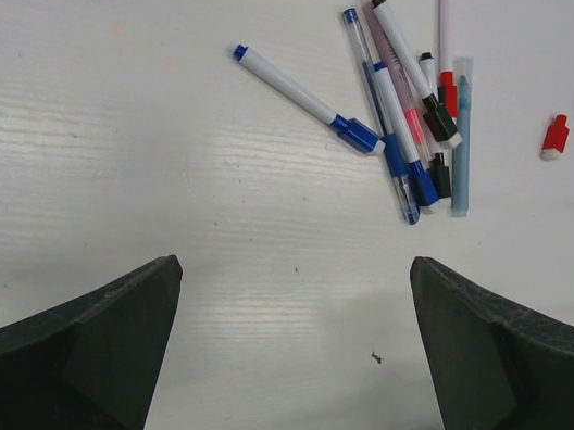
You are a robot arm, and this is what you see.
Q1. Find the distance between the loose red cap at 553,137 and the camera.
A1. 34.9 centimetres from the camera.

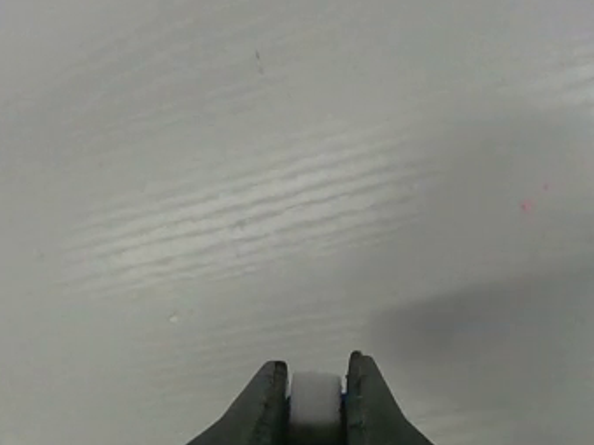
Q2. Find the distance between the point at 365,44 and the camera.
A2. 17.6 centimetres from the camera.

